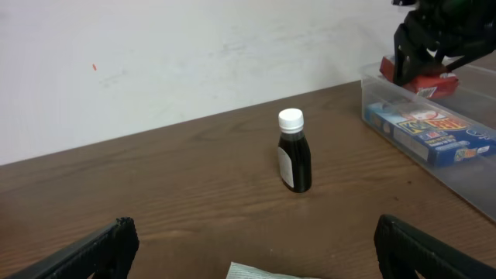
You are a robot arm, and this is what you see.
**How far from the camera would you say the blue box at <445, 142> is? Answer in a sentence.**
Relative to the camera, the blue box at <445, 142> sits at a depth of 30.2 cm.

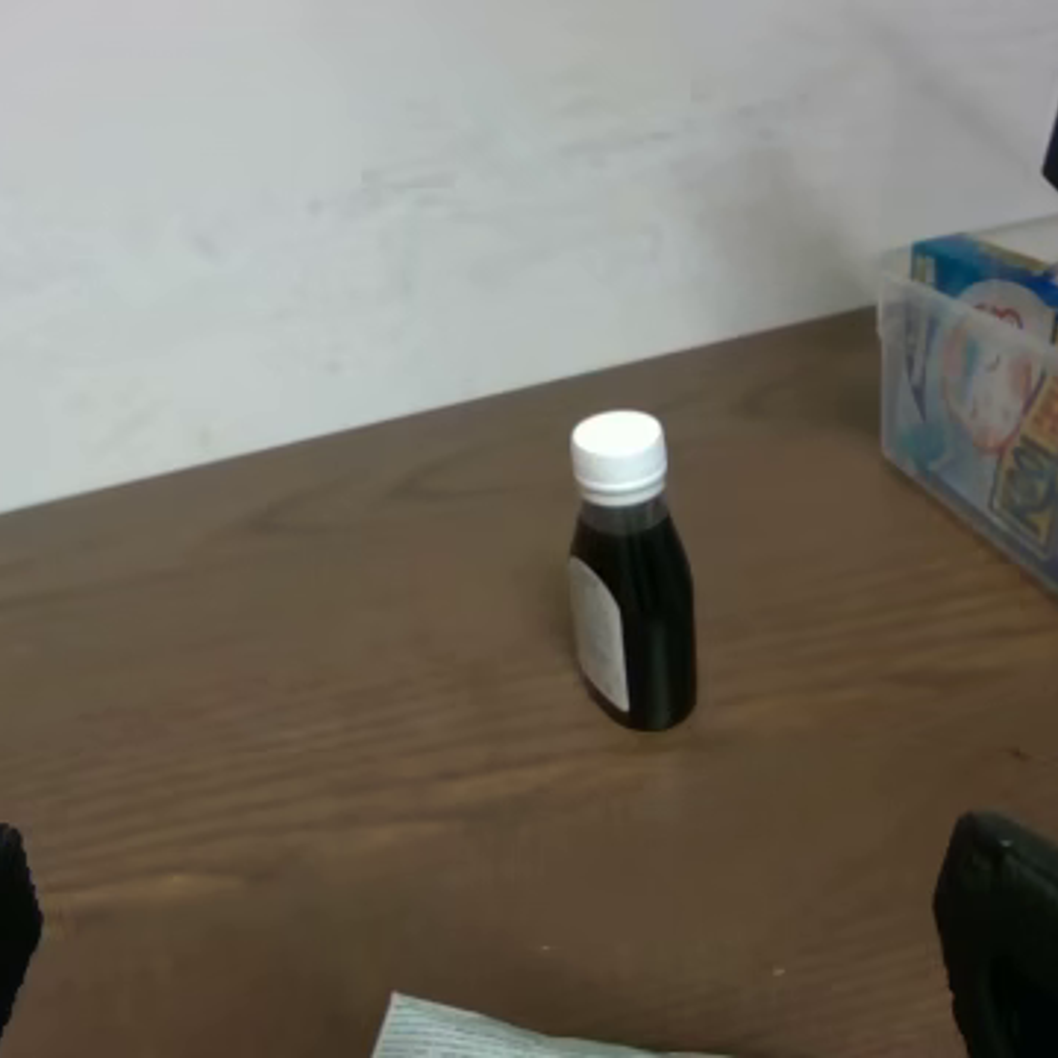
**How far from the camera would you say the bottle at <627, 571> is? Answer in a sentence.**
Relative to the camera, the bottle at <627, 571> sits at a depth of 31.4 cm.

